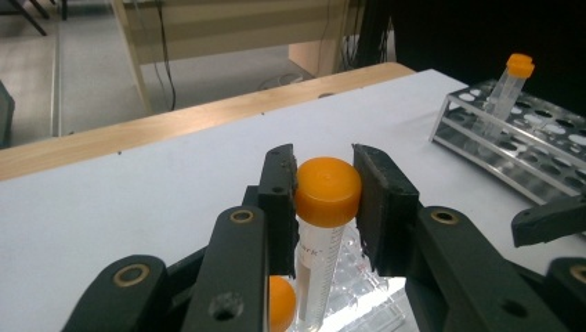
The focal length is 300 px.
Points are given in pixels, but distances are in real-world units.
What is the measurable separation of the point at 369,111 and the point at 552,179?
0.808ft

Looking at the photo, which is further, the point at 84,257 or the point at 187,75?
the point at 187,75

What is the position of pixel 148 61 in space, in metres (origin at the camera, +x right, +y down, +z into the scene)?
(-0.682, -0.495, 1.412)

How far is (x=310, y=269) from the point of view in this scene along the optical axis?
122 mm

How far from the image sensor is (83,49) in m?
2.446

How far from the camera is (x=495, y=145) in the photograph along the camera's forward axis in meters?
0.345

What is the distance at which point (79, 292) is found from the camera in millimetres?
235

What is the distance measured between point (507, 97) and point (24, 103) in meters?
2.325

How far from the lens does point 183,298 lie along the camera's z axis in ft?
0.209

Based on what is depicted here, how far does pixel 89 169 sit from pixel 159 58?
1255 millimetres

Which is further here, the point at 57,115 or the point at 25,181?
the point at 57,115

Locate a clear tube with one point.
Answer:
(317, 266)

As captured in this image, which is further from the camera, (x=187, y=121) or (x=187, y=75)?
(x=187, y=75)

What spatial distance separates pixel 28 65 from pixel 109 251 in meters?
2.685

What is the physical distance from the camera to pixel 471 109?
0.356 metres

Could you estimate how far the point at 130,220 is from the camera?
0.291m

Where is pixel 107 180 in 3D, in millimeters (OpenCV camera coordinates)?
(-206, 16, 331)

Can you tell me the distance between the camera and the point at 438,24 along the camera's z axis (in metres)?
1.246
